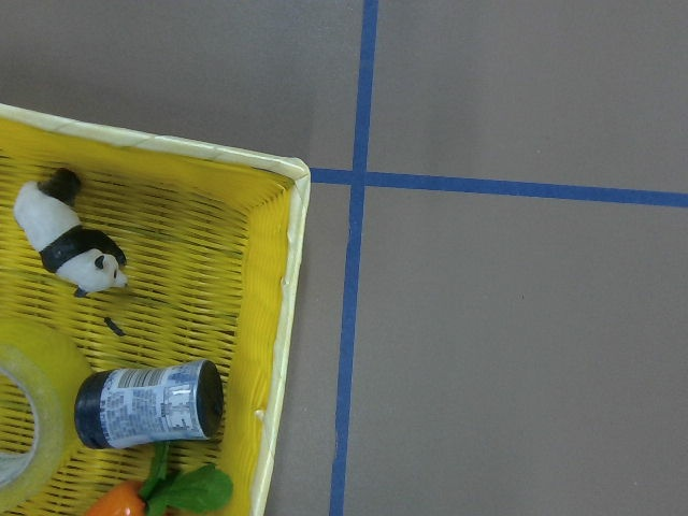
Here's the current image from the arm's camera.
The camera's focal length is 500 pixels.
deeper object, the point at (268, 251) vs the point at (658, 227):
the point at (658, 227)
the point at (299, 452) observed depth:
35.5 cm
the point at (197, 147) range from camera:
26.8 cm
